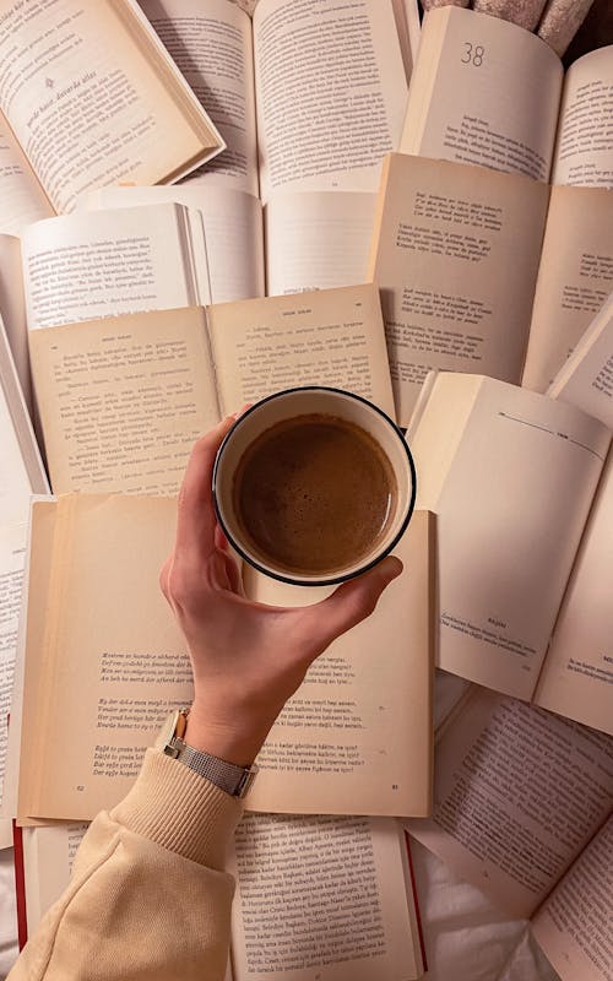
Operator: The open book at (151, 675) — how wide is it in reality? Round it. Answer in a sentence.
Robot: Edge to edge, the open book at (151, 675) spans 0.26 m.
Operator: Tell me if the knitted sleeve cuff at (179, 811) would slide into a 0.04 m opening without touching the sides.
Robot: No
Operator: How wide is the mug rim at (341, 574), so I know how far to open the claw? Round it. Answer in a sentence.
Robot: Edge to edge, the mug rim at (341, 574) spans 0.09 m.
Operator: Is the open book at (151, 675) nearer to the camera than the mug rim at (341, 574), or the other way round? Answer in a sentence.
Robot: Between the mug rim at (341, 574) and the open book at (151, 675), the one more in the foreground is the mug rim.
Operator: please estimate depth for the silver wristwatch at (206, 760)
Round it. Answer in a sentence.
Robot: Relative to the camera, the silver wristwatch at (206, 760) sits at a depth of 0.60 m.
